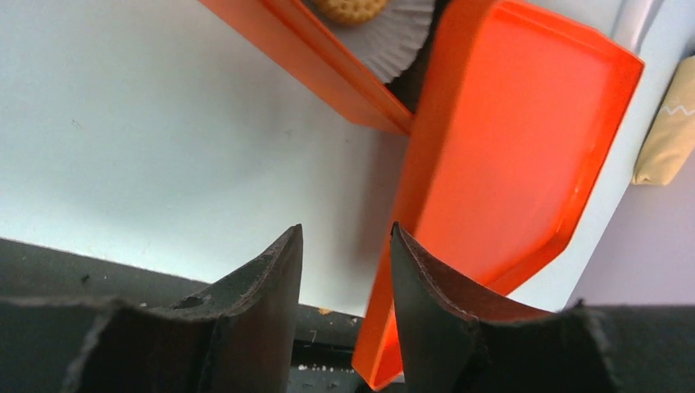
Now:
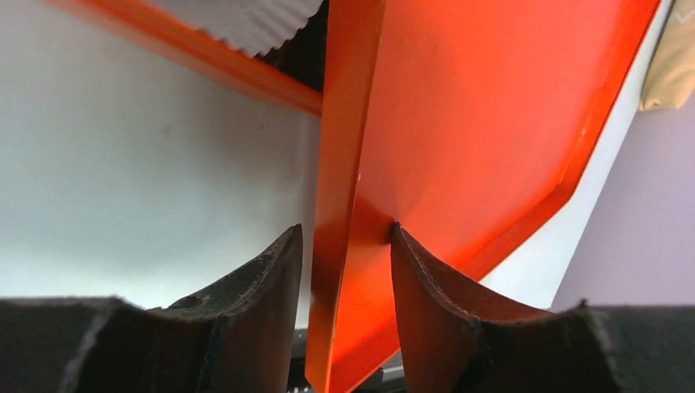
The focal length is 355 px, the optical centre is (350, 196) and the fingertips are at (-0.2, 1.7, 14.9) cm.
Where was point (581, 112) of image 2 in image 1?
[574, 173]
